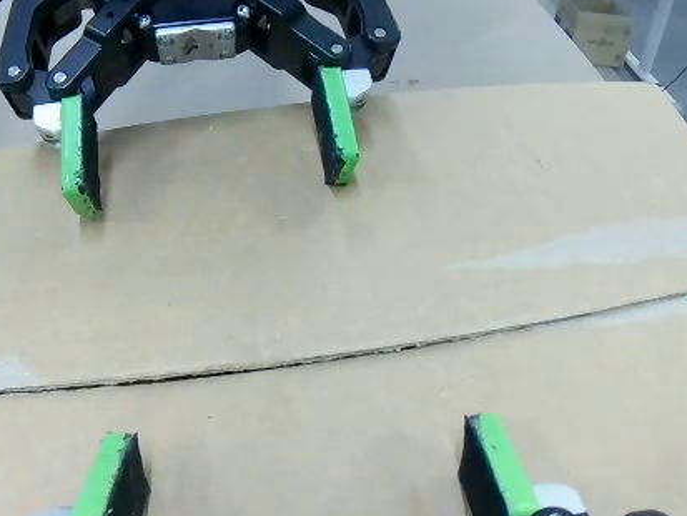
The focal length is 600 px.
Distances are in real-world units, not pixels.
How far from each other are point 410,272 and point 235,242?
6.0 cm

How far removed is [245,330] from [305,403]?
31mm

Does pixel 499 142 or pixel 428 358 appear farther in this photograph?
pixel 499 142

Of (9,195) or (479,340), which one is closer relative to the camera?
(479,340)

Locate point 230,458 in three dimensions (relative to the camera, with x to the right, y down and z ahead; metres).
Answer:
(-0.030, 0.055, 0.156)

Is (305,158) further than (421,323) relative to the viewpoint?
Yes

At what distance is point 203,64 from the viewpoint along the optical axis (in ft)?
1.482

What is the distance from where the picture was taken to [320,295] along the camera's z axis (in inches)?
7.48

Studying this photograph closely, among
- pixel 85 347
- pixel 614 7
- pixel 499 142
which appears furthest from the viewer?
pixel 614 7

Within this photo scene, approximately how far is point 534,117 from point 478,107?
0.025 meters

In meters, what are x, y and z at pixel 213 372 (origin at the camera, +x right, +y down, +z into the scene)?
(-0.038, 0.034, 0.173)

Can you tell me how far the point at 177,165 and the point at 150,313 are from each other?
6.8 centimetres

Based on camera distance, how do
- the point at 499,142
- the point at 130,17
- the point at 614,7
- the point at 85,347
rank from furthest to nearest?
the point at 614,7, the point at 499,142, the point at 130,17, the point at 85,347

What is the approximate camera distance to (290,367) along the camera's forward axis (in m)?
0.175

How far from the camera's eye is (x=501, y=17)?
51.2 centimetres

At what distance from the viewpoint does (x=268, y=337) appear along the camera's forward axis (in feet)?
0.591

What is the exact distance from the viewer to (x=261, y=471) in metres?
0.154

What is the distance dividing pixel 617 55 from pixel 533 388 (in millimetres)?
2185

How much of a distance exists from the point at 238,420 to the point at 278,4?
14.8 cm

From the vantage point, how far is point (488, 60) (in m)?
0.463

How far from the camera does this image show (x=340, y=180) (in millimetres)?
215

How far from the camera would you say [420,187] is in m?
0.221

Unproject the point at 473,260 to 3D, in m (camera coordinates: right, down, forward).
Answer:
(0.044, 0.001, 0.200)
